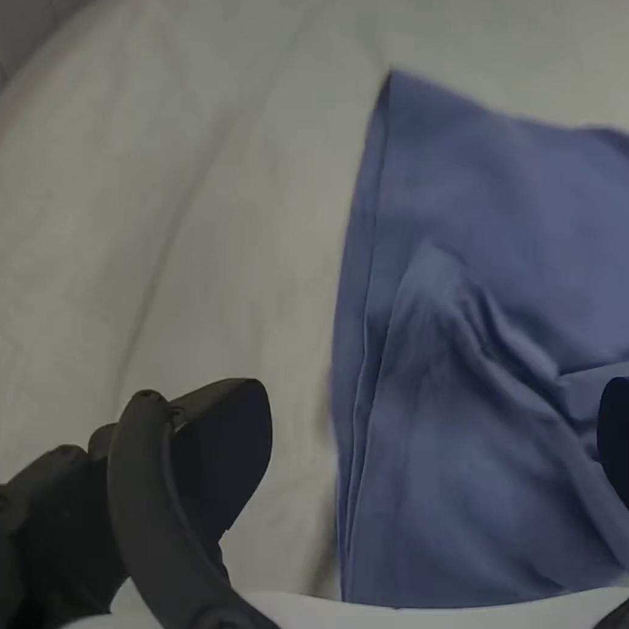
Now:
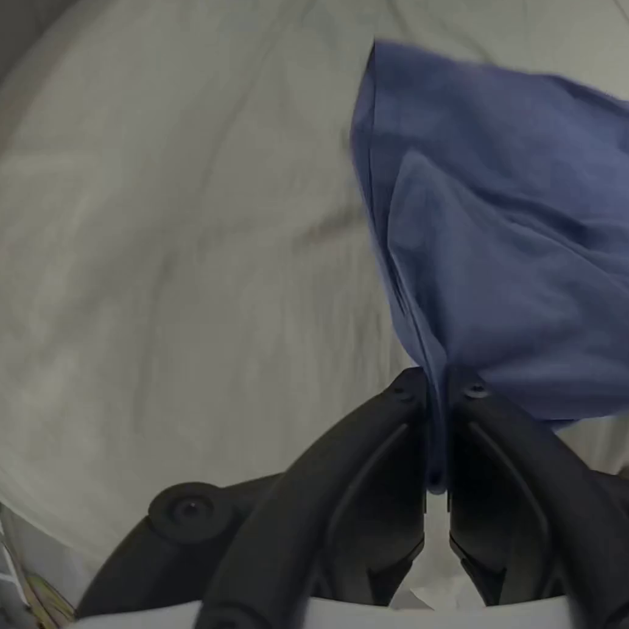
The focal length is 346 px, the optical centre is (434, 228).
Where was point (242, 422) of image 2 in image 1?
out of view
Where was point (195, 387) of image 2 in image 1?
out of view
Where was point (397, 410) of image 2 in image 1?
on the gripper
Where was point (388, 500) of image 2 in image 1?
on the gripper
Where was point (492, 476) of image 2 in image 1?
on the gripper
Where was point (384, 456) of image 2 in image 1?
on the gripper
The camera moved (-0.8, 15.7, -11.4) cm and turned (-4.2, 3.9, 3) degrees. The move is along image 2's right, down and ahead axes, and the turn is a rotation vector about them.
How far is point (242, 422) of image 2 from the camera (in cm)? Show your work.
In image 1: out of view, so can't triangulate
Depth ≈ 14.8 cm
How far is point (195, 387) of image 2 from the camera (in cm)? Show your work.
In image 1: out of view, so can't triangulate
Depth ≈ 15.0 cm
